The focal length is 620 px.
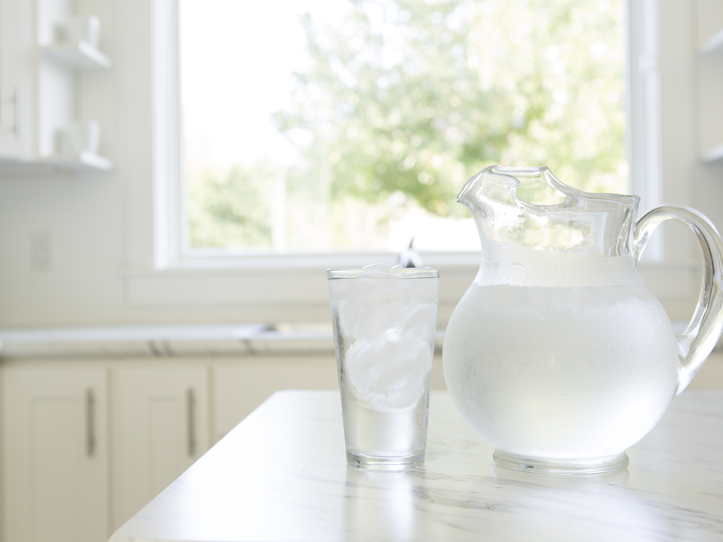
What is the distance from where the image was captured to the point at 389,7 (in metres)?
2.14

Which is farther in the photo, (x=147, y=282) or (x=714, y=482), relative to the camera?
(x=147, y=282)

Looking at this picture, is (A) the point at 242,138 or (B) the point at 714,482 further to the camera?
(A) the point at 242,138

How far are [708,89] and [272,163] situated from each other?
1.42 meters

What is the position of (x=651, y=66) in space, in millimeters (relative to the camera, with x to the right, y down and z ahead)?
(920, -648, 1986)

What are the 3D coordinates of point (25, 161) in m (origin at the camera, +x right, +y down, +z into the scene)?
(-0.96, -0.31, 1.77)

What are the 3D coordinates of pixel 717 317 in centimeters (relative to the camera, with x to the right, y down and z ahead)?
(26, 3, 45)

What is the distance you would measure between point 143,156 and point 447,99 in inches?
40.2

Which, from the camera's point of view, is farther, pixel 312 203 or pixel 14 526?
pixel 312 203

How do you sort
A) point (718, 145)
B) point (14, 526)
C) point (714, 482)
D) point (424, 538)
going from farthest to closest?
1. point (718, 145)
2. point (14, 526)
3. point (714, 482)
4. point (424, 538)

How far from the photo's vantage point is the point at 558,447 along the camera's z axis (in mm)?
417

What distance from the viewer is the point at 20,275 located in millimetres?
2039

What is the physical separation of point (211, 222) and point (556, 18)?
1.36m

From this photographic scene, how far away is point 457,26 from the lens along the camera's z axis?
2.11m

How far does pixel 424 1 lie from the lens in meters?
2.12

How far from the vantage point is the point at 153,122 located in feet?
6.56

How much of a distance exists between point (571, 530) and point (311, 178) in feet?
6.26

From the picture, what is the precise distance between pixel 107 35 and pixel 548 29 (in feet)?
4.74

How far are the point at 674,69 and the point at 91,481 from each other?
6.62 feet

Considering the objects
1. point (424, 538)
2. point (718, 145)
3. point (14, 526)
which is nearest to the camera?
point (424, 538)

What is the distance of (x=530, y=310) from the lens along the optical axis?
1.35 ft

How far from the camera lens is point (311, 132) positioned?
2.16 meters

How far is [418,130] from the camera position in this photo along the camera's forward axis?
2.13 metres
